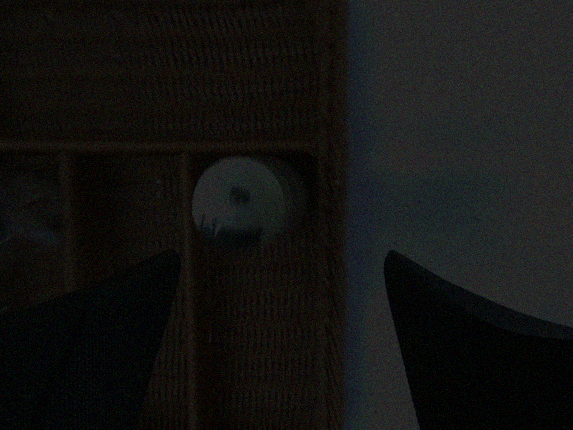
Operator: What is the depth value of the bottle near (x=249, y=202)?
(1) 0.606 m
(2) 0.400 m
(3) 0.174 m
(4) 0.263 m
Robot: 3
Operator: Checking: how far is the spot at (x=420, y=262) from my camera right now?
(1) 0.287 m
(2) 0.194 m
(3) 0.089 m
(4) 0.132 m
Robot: 1
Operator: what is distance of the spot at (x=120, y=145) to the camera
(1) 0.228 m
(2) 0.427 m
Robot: 1
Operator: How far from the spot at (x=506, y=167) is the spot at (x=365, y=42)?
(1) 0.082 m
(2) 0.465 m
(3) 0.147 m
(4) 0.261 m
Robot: 3
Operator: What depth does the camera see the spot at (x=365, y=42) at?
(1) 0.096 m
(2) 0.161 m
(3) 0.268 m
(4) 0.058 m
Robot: 3
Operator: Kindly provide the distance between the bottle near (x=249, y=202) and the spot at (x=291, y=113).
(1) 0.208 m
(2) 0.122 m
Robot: 2
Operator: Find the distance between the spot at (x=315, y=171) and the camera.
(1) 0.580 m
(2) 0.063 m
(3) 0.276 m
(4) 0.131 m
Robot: 3
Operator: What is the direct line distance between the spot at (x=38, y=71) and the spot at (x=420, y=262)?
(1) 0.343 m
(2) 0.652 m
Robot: 1
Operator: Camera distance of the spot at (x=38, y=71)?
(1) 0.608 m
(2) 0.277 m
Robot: 2
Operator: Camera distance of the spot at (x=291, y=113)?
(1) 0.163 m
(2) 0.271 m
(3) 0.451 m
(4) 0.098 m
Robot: 2
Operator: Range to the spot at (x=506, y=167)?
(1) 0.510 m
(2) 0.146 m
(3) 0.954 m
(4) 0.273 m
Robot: 4
